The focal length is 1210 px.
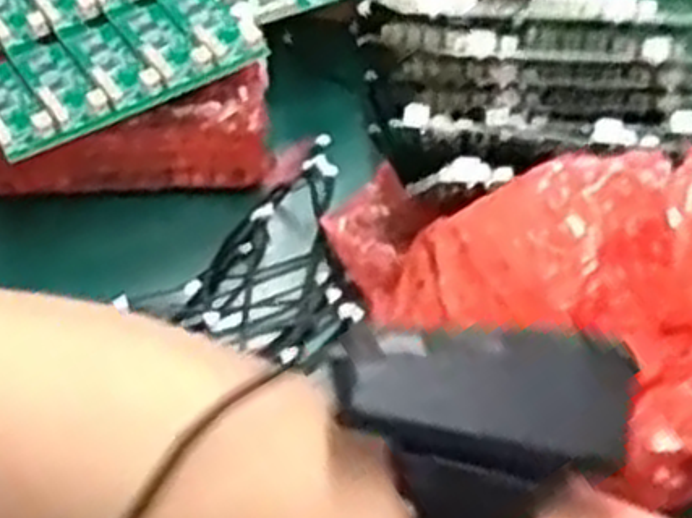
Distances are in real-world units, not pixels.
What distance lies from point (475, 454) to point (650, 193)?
152mm

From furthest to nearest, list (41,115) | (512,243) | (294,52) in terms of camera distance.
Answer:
(294,52) > (41,115) > (512,243)

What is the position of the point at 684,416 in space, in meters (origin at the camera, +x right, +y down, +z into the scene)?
(0.111, 0.052, 0.406)

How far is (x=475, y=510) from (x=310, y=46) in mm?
375

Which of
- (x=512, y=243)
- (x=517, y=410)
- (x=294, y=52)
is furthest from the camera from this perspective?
(x=294, y=52)

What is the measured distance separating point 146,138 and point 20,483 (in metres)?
0.233

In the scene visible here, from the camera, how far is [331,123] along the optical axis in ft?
1.939

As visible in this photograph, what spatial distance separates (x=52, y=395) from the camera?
313mm

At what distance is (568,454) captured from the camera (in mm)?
291

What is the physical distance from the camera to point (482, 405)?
291 mm

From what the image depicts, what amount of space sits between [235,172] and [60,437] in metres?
0.243

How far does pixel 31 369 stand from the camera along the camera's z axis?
316 mm

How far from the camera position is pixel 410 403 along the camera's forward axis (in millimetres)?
288

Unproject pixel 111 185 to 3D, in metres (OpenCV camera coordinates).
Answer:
(-0.105, -0.033, 0.536)

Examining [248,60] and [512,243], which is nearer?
[512,243]

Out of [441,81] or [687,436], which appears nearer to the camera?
[687,436]

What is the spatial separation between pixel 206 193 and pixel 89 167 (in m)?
0.053

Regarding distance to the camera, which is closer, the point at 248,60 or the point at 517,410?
the point at 517,410

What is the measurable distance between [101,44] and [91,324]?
0.242m

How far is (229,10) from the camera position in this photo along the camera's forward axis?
548 mm

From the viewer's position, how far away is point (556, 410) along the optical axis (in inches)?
11.48

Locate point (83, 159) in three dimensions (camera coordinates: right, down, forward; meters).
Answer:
(-0.114, -0.043, 0.521)

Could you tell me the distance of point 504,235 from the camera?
0.391 m
